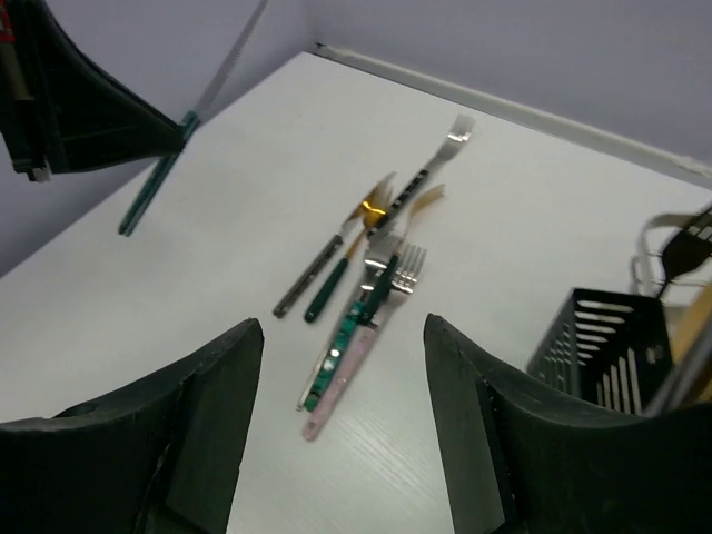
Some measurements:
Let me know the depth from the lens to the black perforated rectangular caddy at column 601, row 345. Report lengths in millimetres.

289 mm

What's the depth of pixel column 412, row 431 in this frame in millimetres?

369 mm

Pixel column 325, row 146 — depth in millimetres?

599 mm

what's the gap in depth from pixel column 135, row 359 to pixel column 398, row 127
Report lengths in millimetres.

134 mm

